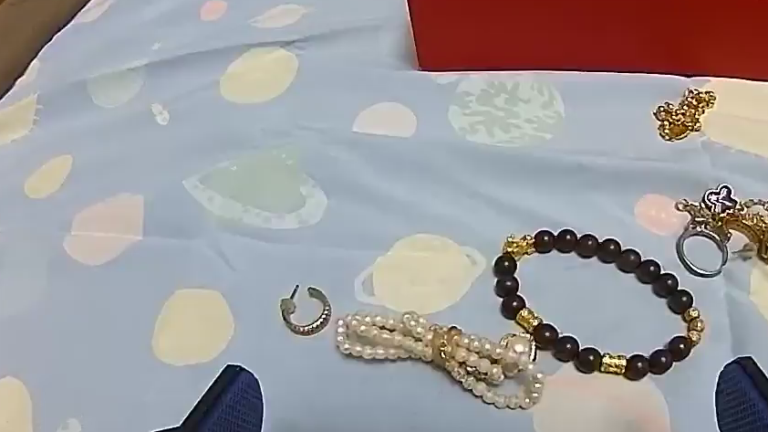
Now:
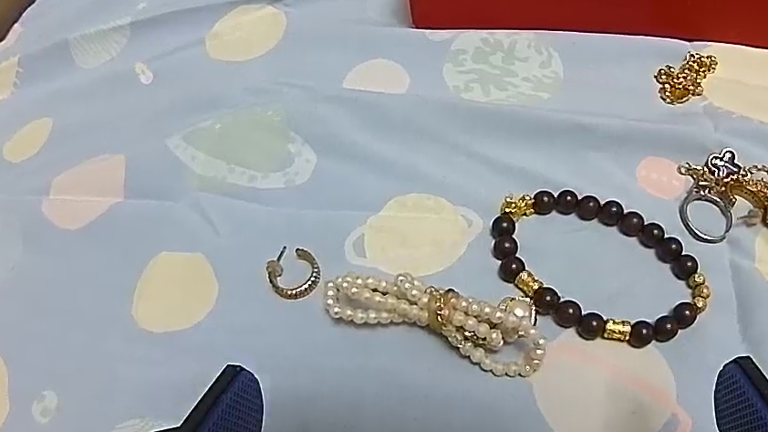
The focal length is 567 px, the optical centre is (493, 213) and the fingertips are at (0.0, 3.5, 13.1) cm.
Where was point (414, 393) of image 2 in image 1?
[419, 424]
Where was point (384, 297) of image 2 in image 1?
[391, 334]
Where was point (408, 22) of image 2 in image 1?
[415, 65]
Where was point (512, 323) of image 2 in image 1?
[512, 359]
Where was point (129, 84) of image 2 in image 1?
[147, 124]
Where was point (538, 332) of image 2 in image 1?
[537, 367]
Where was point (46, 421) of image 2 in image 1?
out of view
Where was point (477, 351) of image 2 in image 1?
[479, 385]
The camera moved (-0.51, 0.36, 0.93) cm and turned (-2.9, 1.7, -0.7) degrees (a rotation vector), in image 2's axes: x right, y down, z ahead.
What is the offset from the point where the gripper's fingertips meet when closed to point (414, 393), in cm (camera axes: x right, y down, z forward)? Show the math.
Match in image 1: (419, 424)
Lens distortion: too large to triangulate
Estimated depth ~ 15.6 cm
Right of the camera ~ -2.3 cm
Down from the camera ~ 5.1 cm
Offset = (right, down, depth) - fingertips = (-2.3, 5.1, 15.6) - (0.0, 3.5, 13.1) = (-2.3, 1.6, 2.5) cm
Between the fingers? no
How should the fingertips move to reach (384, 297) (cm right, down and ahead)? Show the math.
Match in image 1: (391, 334)
Lens distortion: small
Corrected for the turn = (391, 334) rotated by (2.9, -1.7, 0.7) degrees = (373, 304)
Shift in x = 373 - 384 = -11 px
Pixels from centre = 373 - 493 = -120 px
Depth = (focal length * move right - pixels from centre * move ahead) / shift = (567 * (-0.51) - (-120) * 0.93) / (-11) = (-289.17 - (-111.6)) / (-11) = -177.57 / (-11) = 16.1 cm
Right of the camera = (x - centre x) * depth / focal length = (384 - 493) * 16.1 / 567 = -3.1 cm
Down from the camera = (y - centre y) * depth / focal length = (297 - 213) * 16.1 / 567 = 2.4 cm
Offset = (right, down, depth) - fingertips = (-3.1, 2.4, 16.1) - (0.0, 3.5, 13.1) = (-3.1, -1.1, 3.0) cm
Between the fingers? no
